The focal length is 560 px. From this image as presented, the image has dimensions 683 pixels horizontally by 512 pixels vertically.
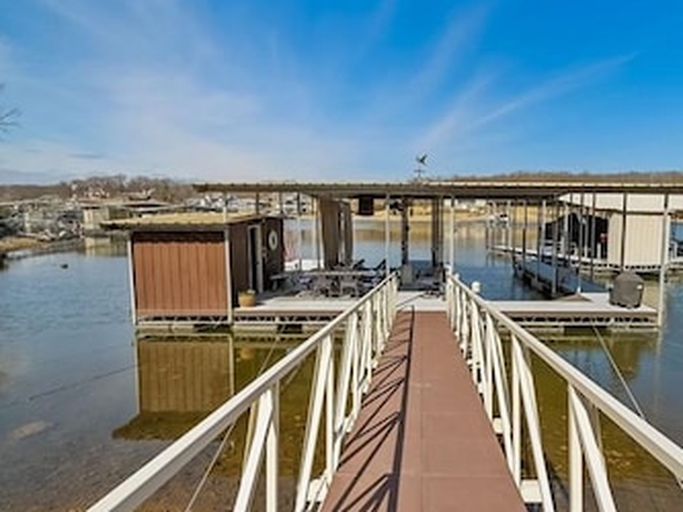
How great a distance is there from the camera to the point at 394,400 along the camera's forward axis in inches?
189

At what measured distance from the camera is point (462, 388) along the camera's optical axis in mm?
5075

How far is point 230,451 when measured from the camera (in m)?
6.36

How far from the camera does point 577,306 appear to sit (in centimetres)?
1122

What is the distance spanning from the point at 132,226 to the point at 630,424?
11380 millimetres

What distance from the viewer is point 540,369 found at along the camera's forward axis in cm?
903

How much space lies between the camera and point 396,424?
413cm

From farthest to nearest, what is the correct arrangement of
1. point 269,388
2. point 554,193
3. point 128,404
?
point 554,193, point 128,404, point 269,388

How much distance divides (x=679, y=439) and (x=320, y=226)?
10.4 m

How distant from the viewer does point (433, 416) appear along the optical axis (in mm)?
4305

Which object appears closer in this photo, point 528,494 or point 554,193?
point 528,494

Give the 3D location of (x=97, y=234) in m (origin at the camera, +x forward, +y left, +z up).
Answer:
(45.41, 17.92, 1.58)

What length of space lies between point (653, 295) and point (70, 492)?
1302 centimetres

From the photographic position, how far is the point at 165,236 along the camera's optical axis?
11931 millimetres

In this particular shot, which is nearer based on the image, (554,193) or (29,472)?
(29,472)

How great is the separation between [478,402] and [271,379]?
2.84m

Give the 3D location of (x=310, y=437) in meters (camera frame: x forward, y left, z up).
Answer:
(3.02, 0.14, -0.96)

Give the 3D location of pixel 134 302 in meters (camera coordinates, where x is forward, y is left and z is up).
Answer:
(12.17, 4.11, -0.95)

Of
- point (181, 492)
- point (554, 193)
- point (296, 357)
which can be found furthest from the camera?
point (554, 193)

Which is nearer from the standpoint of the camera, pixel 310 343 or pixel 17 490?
pixel 310 343

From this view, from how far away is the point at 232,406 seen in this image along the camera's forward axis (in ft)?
6.17

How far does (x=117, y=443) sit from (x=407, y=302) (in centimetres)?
612

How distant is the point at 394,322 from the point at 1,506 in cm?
542
